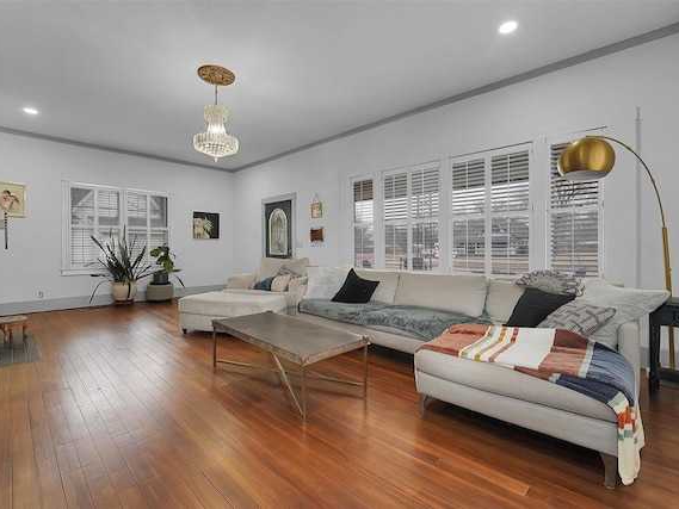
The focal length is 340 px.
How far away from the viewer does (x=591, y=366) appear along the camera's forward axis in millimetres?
1772

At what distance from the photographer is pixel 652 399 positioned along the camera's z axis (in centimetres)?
250

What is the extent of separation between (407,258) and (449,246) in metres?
0.65

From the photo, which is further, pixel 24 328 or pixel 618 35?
pixel 24 328

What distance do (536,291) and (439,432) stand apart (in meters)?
1.53

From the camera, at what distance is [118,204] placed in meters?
6.57

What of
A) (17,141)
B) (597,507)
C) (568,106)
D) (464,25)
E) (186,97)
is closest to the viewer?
(597,507)

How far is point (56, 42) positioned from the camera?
122 inches

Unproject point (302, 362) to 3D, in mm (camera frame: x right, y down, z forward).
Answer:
(-238, 701, 2163)

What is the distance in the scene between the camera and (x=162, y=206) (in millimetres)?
7149

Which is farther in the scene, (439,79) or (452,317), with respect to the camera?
(439,79)

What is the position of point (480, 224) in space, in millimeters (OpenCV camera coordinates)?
(1702, -359, 4064)

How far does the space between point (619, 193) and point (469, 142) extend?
1623 millimetres

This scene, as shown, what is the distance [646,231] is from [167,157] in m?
7.81

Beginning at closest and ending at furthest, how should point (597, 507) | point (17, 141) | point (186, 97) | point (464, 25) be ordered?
point (597, 507)
point (464, 25)
point (186, 97)
point (17, 141)

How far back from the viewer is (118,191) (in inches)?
258

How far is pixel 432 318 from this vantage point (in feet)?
10.3

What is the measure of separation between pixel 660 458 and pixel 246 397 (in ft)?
8.30

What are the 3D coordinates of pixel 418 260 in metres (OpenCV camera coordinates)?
(1.09, 0.08, 4.65)

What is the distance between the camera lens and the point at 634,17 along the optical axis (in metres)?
2.80

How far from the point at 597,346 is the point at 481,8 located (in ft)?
8.73

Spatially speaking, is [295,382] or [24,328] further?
[24,328]

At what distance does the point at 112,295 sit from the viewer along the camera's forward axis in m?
6.31
